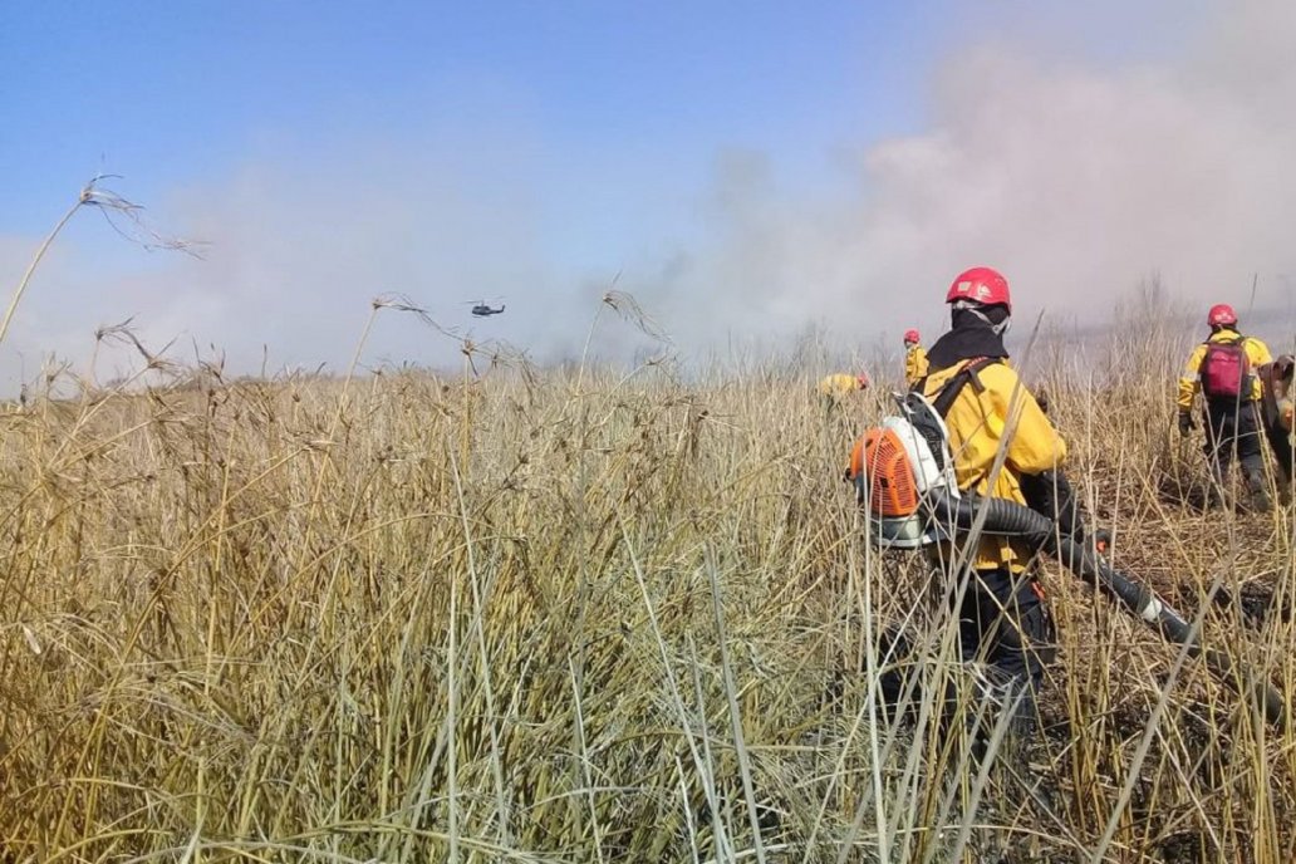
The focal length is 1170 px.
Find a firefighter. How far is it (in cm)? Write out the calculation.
Pixel: (1019, 481)
Opposite edges: (976, 268), (1019, 730)
Size in the image = √((1019 - 976)² + (730 - 268)²) = 464 px
Physical size ≈ 149.4 cm
Depth = focal length × physical size / size in the image = 1170 × 149.4 / 464 = 376.7 cm
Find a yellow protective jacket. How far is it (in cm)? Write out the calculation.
Pixel: (985, 443)
Opposite edges: (987, 366), (1014, 570)
Size in the image = √((1014 - 987)² + (570 - 366)²) = 206 px
Physical size ≈ 64.9 cm
Depth = focal length × physical size / size in the image = 1170 × 64.9 / 206 = 368.6 cm
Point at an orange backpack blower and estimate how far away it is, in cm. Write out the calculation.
Pixel: (903, 474)
Opposite edges: (896, 546), (913, 393)
Size in the image = √((913 - 896)² + (546 - 393)²) = 154 px
Physical size ≈ 47.2 cm
Depth = focal length × physical size / size in the image = 1170 × 47.2 / 154 = 358.6 cm
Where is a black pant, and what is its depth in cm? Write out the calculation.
Pixel: (1009, 633)
Opposite edges: (988, 570), (1034, 723)
Size in the image = √((1034 - 988)² + (723 - 570)²) = 160 px
Physical size ≈ 51.3 cm
Depth = focal length × physical size / size in the image = 1170 × 51.3 / 160 = 375.1 cm
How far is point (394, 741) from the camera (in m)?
2.468
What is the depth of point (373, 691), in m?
2.570
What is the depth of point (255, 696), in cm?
245.9
